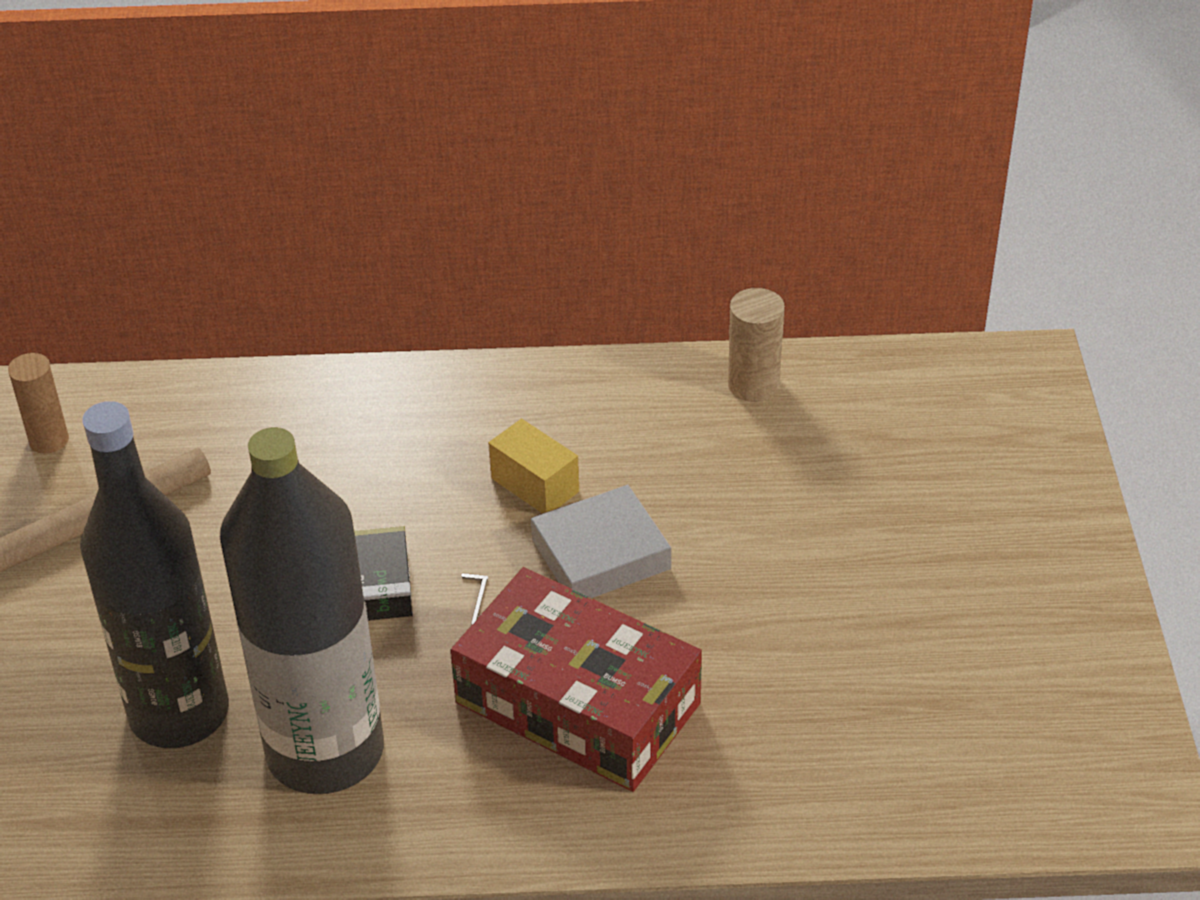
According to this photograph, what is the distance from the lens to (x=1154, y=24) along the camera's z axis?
3690 millimetres

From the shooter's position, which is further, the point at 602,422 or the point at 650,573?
the point at 602,422

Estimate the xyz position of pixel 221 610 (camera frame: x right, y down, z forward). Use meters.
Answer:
(-0.296, 0.125, 1.658)

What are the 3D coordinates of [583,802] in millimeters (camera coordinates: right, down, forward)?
(-12, 253, 1522)

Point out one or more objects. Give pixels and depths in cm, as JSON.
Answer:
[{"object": "bottle", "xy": [302, 621], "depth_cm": 139.9}, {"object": "cylinder", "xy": [38, 403], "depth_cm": 174.8}]

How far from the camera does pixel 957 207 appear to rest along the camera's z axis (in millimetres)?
2216

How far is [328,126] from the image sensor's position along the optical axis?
211.8 centimetres

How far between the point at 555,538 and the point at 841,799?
1.032 feet

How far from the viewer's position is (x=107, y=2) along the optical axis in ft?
12.461

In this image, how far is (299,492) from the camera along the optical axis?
1.358 metres

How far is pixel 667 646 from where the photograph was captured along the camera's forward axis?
5.056ft

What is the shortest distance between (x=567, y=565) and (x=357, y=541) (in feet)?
0.549

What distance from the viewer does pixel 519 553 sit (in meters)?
1.696

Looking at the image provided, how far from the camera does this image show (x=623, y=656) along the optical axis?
1.535 metres

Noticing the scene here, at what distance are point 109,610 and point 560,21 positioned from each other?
83.5cm

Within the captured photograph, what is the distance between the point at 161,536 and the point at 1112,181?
229.0cm

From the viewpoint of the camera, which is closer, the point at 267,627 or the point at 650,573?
the point at 267,627

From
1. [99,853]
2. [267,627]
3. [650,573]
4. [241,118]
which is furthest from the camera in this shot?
[241,118]
